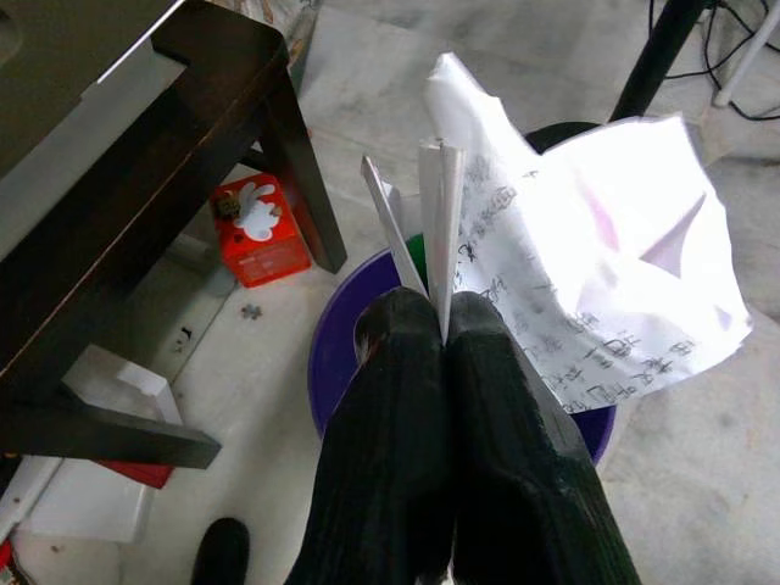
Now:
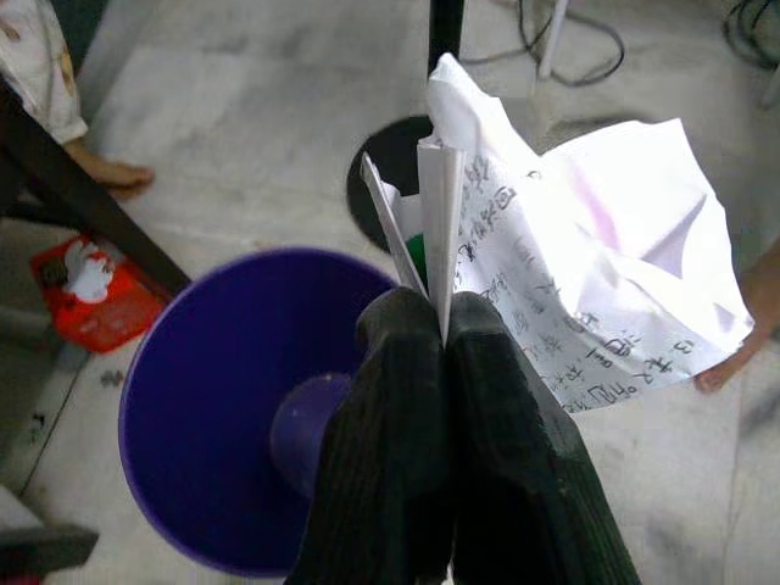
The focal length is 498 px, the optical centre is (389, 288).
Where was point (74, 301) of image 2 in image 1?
[243, 236]
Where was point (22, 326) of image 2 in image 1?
[182, 247]
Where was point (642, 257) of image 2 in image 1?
moved
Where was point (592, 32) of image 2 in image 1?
out of view
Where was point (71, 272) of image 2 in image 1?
[242, 208]
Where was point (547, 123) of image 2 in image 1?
[713, 155]
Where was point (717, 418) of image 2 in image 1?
out of view
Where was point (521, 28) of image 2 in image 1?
[705, 48]
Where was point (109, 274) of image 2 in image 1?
[275, 218]
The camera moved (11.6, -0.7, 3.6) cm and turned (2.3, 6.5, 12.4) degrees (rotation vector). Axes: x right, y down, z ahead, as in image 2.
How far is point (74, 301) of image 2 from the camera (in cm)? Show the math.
Same point in image 1: (243, 236)
Lens distortion: small
With the camera's turn undone = (243, 236) rotated by (-2.3, -6.5, -12.4) degrees = (174, 294)
Parallax in x = 174 - 74 = 100 px
Pixels from centre = 174 - 389 = -215 px
Depth = (focal length × move right - pixels from centre × move ahead) / parallax = (498 × 11.6 - (-215) × 3.6) / 100 = (5776.8 - (-774)) / 100 = 6550.8 / 100 = 65.5 cm
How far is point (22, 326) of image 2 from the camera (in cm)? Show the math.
Same point in image 1: (182, 247)
Lens distortion: small
With the camera's turn undone = (182, 247) rotated by (-2.3, -6.5, -12.4) degrees = (111, 319)
Parallax in x = 111 - 22 = 89 px
Pixels from centre = 111 - 389 = -278 px
Depth = (focal length × move right - pixels from centre × move ahead) / parallax = (498 × 11.6 - (-278) × 3.6) / 89 = (5776.8 - (-1000.8)) / 89 = 6777.6 / 89 = 76.2 cm
